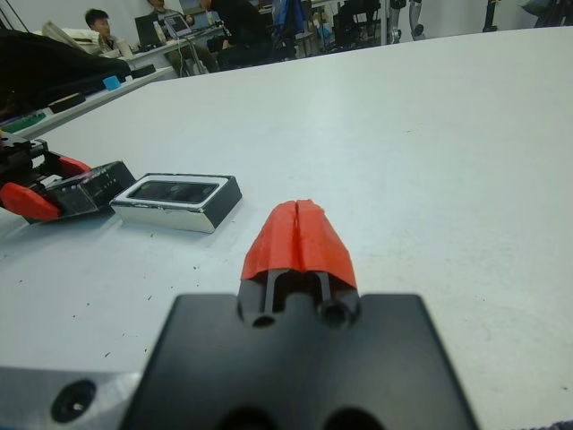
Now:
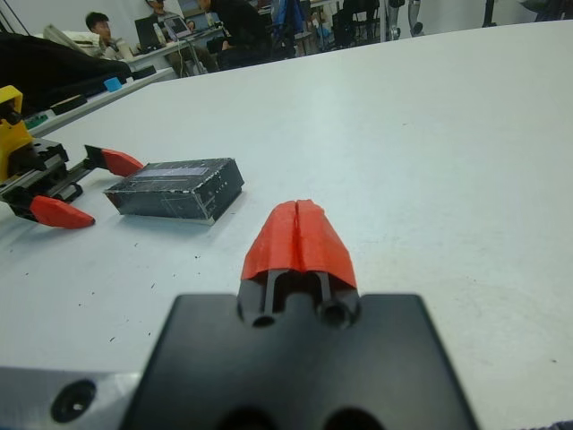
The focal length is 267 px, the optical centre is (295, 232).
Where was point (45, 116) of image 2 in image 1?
[43, 115]
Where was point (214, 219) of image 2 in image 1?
[213, 227]
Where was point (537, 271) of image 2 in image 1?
[547, 291]
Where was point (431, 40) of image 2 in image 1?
[433, 44]
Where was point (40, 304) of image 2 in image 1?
[34, 313]
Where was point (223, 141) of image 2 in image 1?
[223, 145]
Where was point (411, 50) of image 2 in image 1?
[413, 53]
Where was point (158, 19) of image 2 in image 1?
[159, 17]
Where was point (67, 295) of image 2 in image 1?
[62, 305]
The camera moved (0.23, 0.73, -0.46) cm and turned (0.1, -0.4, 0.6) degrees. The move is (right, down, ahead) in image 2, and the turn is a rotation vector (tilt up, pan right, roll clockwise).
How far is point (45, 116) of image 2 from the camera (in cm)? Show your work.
Same point in image 1: (43, 115)
Lens distortion: too large to triangulate
Depth by eye ≈ 69.2 cm
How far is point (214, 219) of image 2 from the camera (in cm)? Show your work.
Same point in image 1: (213, 227)
Lens distortion: small
Corrected for the turn = (213, 227) rotated by (-0.1, 0.4, -0.6) degrees = (215, 228)
Shift in y = 228 - 219 = 9 px, too small to triangulate
Depth by eye ≈ 20.4 cm
